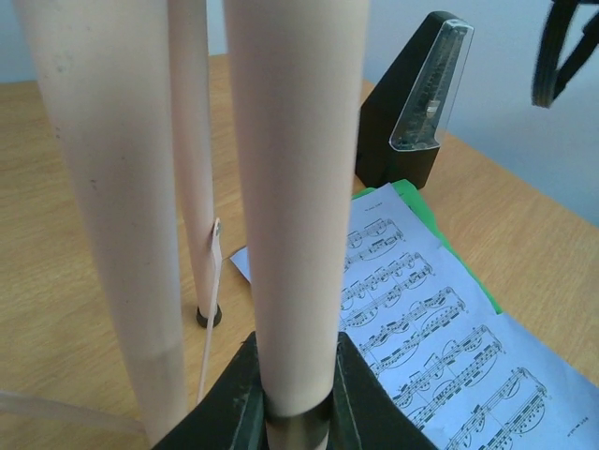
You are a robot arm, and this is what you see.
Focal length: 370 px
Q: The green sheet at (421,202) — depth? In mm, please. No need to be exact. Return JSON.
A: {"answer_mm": 425}
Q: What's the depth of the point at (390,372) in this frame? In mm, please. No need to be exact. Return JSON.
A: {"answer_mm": 300}
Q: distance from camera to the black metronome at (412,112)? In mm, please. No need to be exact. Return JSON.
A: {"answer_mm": 414}
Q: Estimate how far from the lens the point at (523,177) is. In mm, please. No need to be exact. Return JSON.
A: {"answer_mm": 611}
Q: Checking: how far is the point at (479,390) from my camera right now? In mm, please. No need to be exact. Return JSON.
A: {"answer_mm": 307}
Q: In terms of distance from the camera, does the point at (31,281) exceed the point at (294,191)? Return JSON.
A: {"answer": true}
